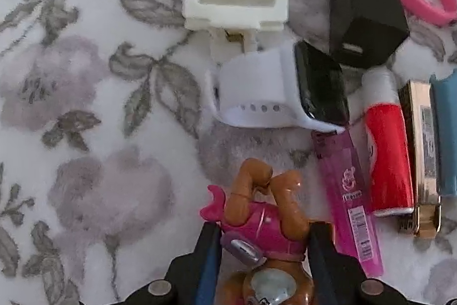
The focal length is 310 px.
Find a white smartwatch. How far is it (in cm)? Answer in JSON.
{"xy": [288, 85], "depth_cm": 10.0}
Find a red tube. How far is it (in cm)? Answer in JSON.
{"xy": [391, 170], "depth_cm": 12.8}
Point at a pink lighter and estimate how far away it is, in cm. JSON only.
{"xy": [355, 238], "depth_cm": 13.1}
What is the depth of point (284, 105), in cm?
10.1
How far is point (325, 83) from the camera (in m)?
0.112
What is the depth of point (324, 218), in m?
0.141
